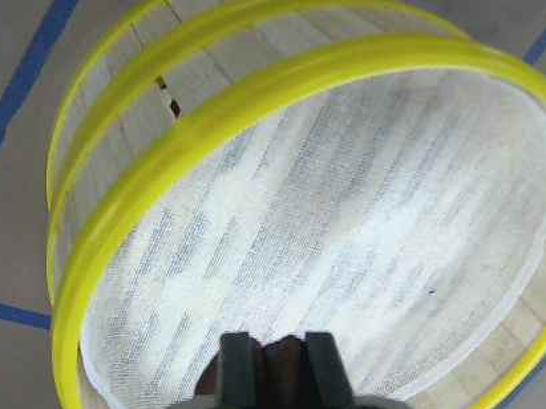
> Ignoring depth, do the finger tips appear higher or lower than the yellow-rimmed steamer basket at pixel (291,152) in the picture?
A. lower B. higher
A. lower
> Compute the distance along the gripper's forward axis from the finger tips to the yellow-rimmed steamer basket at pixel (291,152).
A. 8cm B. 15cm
A. 8cm
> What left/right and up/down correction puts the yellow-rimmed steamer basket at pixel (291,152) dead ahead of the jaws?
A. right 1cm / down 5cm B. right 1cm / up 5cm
B. right 1cm / up 5cm
